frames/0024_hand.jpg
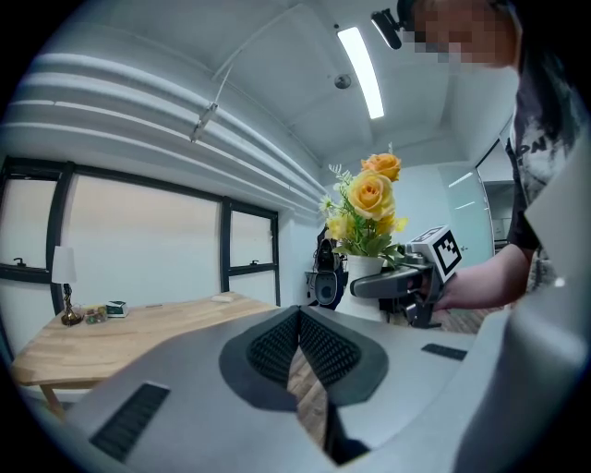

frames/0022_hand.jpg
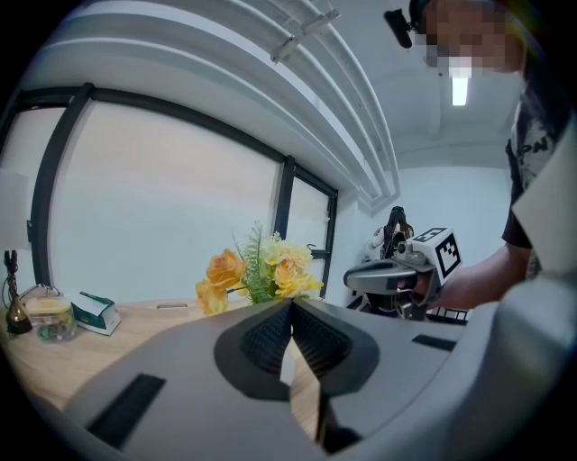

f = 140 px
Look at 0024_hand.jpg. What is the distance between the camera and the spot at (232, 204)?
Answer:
1.55 m
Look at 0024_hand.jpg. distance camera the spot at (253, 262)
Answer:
1.80 m
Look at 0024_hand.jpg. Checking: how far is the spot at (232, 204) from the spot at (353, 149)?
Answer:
2.67 m
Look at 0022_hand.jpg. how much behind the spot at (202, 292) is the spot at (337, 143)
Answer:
1.00 m
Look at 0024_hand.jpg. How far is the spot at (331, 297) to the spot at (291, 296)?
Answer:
0.60 m
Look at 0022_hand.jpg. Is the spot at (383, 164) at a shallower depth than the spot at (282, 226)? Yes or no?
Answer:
no
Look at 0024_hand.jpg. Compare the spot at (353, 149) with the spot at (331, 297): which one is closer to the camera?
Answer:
the spot at (331, 297)
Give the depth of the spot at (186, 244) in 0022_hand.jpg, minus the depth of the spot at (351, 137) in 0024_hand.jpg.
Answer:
-1.61 m
